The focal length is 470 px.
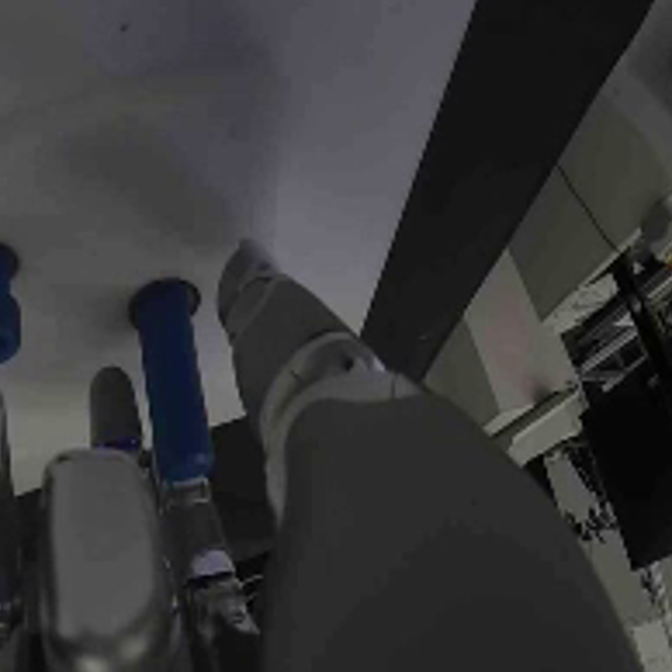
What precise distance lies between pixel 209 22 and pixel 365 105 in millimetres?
48

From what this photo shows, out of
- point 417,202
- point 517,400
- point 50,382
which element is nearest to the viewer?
point 50,382

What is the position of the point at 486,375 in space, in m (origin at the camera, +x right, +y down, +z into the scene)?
(0.416, 0.076, 1.270)

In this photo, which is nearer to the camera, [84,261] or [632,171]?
[84,261]

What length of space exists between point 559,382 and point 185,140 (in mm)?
1536

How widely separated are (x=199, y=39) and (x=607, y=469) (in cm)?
114.6

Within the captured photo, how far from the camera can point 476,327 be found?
1.293 metres

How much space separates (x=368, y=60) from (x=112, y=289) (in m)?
0.083

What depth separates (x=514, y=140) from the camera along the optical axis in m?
0.159

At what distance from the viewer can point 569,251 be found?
0.954m

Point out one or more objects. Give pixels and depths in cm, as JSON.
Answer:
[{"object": "blue peg", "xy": [164, 372], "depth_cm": 12.0}, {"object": "board", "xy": [164, 46], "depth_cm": 8.9}]

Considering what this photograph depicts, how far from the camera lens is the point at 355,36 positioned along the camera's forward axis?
107 millimetres

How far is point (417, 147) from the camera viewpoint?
5.74 inches

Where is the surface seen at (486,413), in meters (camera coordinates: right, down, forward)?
(0.419, 0.160, 1.266)

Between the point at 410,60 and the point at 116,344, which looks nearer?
the point at 410,60

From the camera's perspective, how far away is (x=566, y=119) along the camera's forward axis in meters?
0.159

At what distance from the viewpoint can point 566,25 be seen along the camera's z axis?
0.126 meters

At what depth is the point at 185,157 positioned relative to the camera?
10.6 centimetres
